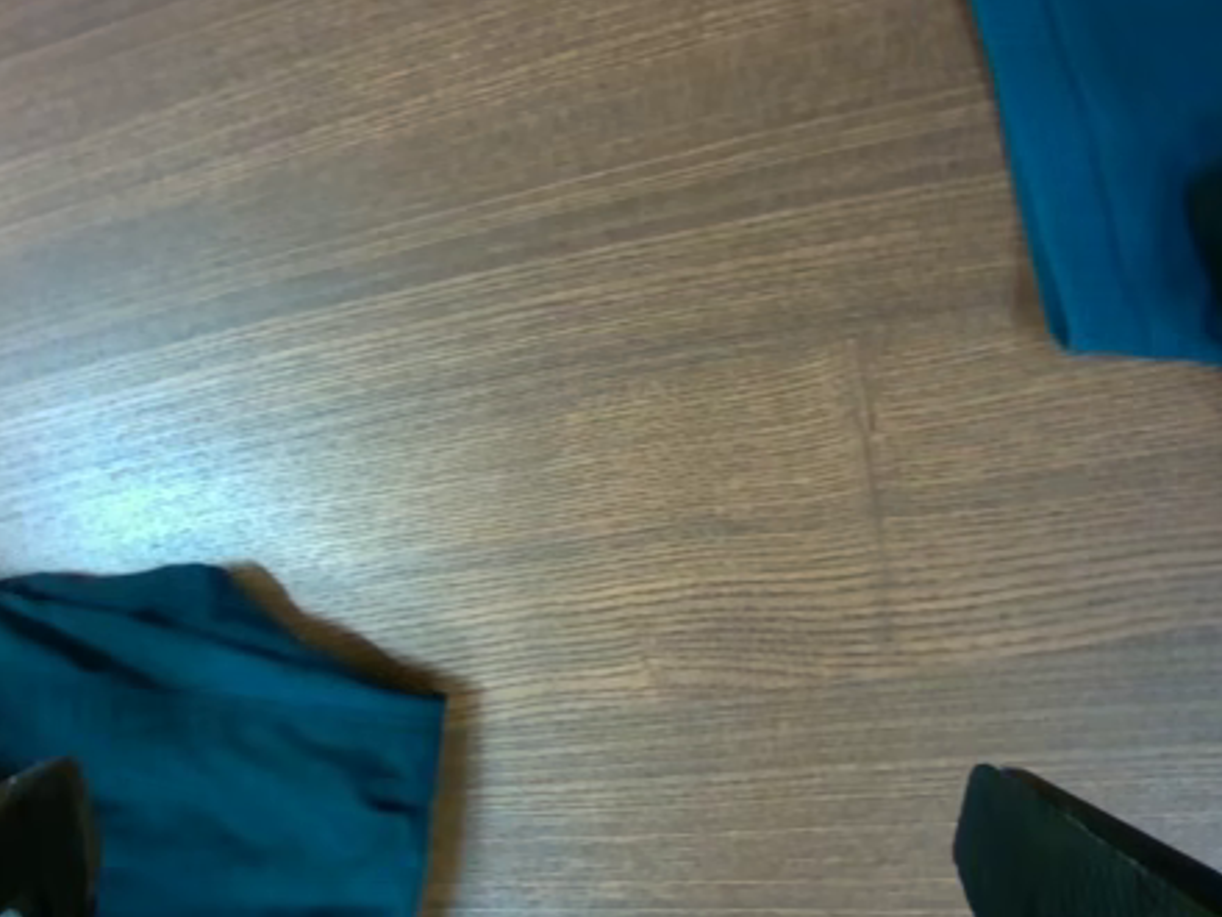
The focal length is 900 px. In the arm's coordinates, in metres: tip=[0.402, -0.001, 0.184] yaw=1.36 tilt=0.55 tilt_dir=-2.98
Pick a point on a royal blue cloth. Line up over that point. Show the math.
Royal blue cloth: at (1156, 70)
Where the gripper would land: (681, 634)
Offset right in the image ≈ 0.138 m
Offset up in the image ≈ 0.164 m
Image right, in the arm's axes = (cos(yaw), sin(yaw)) = (cos(1.36), sin(1.36)) = (0.209, 0.978)
Image up, in the arm's axes = (-sin(yaw), cos(yaw)) = (-0.978, 0.209)
Move = offset right × image right + offset up × image up = 0.138 × (0.209, 0.978) + 0.164 × (-0.978, 0.209) = (-0.132, 0.169) m
Goal = tip + move = (0.402, -0.001) + (-0.132, 0.169) = (0.270, 0.168) m
Length of the move = √((-0.132)² + 0.169²) = 0.214 m
Lined up before moving (within 0.02 m)? 0.214 ≥ 0.02, so no
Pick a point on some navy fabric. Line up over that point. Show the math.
Navy fabric: at (256, 757)
Where the gripper would land: (681, 634)
Offset right in the image ≈ -0.148 m
Offset up in the image ≈ -0.048 m
Image right, in the arm's axes = (cos(yaw), sin(yaw)) = (cos(1.36), sin(1.36)) = (0.209, 0.978)
Image up, in the arm's axes = (-sin(yaw), cos(yaw)) = (-0.978, 0.209)
Move = offset right × image right + offset up × image up = -0.148 × (0.209, 0.978) + (-0.048) × (-0.978, 0.209) = (0.016, -0.155) m
Goal = tip + move = (0.402, -0.001) + (0.016, -0.155) = (0.418, -0.156) m
Length of the move = √(0.016² + (-0.155)²) = 0.156 m
Lined up before moving (within 0.02 m)? 0.156 ≥ 0.02, so no
